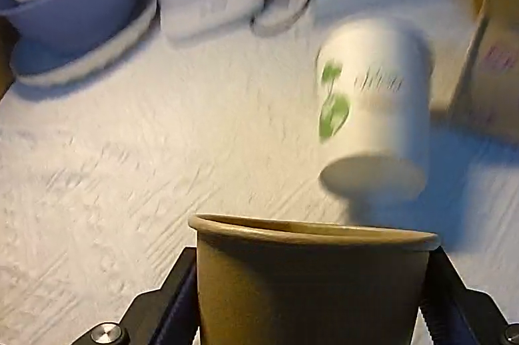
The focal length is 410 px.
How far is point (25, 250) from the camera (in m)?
0.220
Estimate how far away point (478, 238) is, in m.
0.195
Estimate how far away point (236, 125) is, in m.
0.273
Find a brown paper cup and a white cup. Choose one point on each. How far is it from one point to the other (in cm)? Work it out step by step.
Brown paper cup: pixel (308, 312), depth ~ 8.0 cm
White cup: pixel (374, 66), depth ~ 20.2 cm
Gap in the image plane ~ 8.1 cm
Depth gap = 20.2 - 8.0 = 12.2 cm
Total distance = sqrt(gap in the image plane**2 + depth gap**2) = sqrt(8.1**2 + 12.2**2) = 14.6 cm
